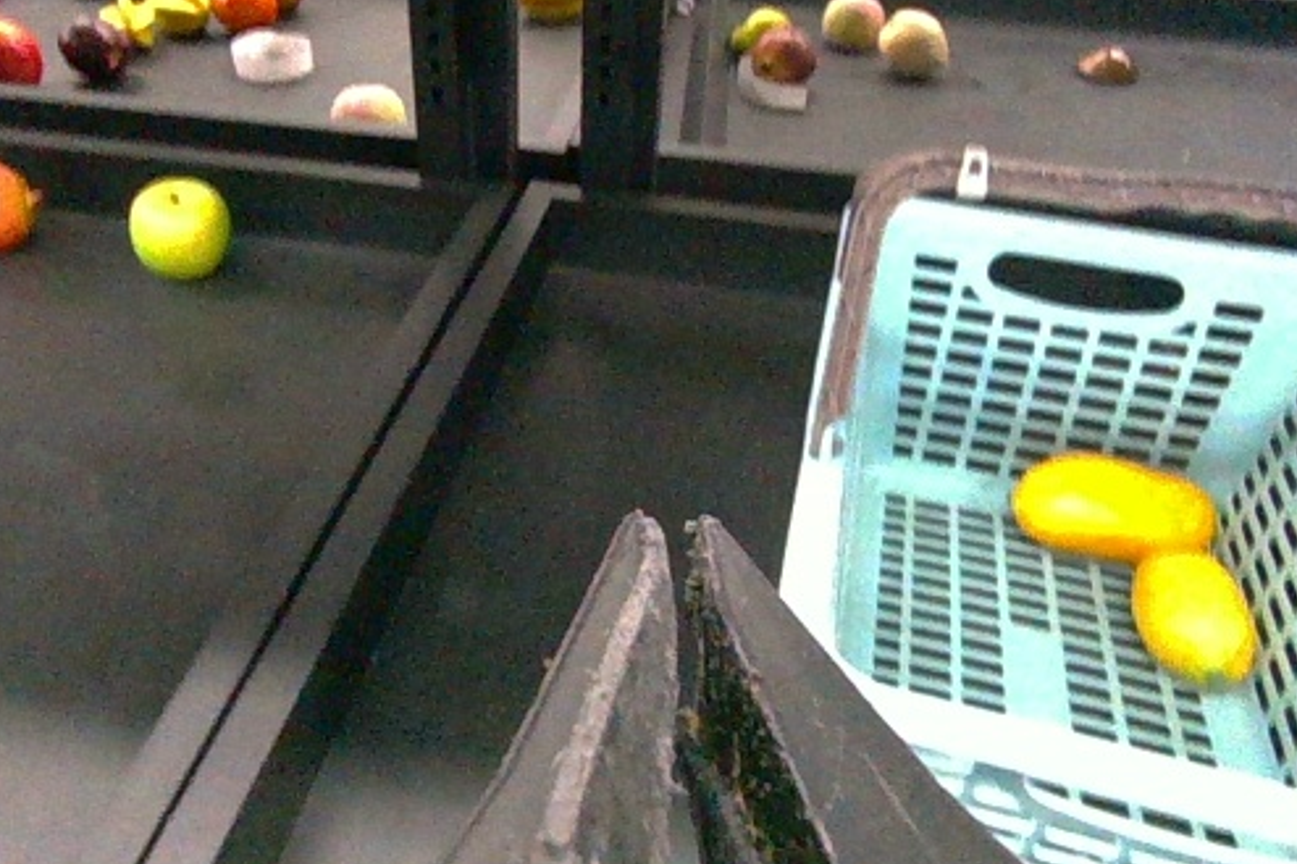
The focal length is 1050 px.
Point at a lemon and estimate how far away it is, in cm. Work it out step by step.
Position in the image: (1190, 613)
Opposite edges: (1194, 550), (1194, 684)
Apparent size = 684 - 550 = 134 px
Actual size ≈ 7.4 cm
Distance = focal length × actual size / apparent size = 1050 × 7.4 / 134 = 58.0 cm
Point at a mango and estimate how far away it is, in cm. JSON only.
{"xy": [1114, 502], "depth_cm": 62.1}
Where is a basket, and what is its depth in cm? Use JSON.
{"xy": [917, 471], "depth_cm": 69.8}
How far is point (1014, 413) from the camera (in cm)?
66.5
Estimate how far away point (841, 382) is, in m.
0.442
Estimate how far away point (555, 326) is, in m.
0.871
